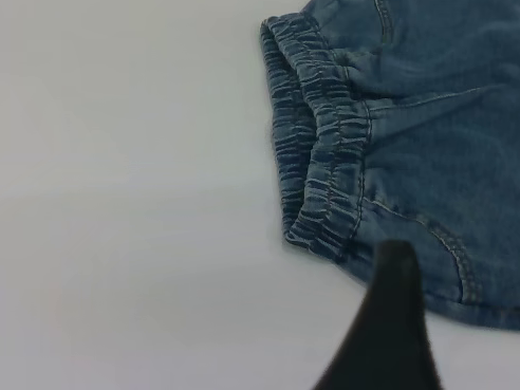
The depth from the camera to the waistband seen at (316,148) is 495 millimeters.
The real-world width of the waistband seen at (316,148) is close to 77 millimeters.
